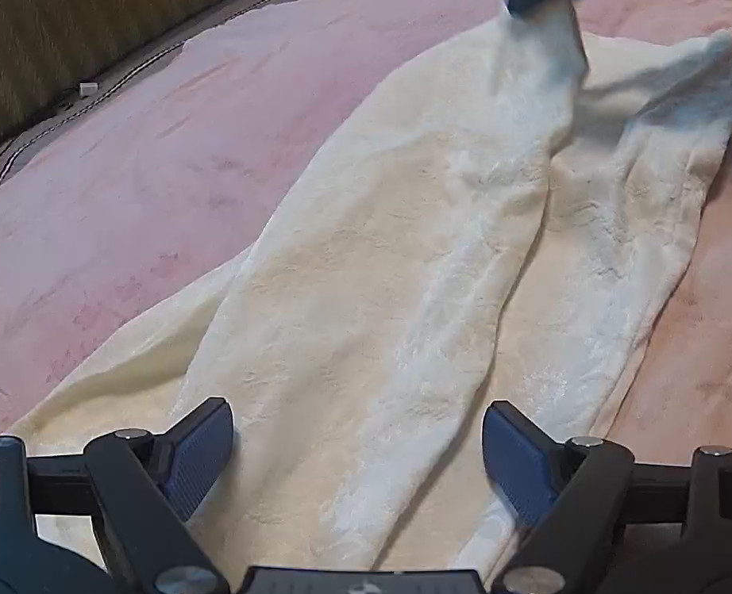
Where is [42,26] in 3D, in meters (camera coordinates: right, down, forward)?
(-0.846, -0.699, 1.270)

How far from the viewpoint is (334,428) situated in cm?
17.5

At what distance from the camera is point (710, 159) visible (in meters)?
0.182

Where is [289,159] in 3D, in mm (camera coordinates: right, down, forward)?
(-46, -82, 349)

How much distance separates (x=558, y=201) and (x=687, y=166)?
0.166 feet

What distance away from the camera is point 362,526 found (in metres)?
0.145

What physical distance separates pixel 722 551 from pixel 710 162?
16.5cm

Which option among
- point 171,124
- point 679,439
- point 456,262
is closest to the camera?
point 679,439

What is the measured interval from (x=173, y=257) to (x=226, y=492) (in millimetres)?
173

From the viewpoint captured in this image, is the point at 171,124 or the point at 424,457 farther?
the point at 171,124

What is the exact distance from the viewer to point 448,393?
0.552 feet

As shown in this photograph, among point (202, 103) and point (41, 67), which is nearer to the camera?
point (202, 103)

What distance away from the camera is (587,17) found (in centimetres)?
37.4

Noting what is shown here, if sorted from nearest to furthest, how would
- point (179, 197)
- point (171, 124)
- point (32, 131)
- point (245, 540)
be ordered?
point (245, 540)
point (179, 197)
point (171, 124)
point (32, 131)

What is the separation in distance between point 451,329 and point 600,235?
6.2 cm

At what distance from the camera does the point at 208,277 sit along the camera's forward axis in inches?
10.18

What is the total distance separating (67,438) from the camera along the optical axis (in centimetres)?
20.8

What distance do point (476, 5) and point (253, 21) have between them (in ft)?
1.498

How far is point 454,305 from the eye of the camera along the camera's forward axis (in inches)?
7.61

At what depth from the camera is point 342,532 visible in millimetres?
146

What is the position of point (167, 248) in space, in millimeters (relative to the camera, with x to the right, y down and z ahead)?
(-111, -27, 319)

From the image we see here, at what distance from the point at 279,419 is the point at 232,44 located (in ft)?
2.243

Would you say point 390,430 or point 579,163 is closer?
point 390,430
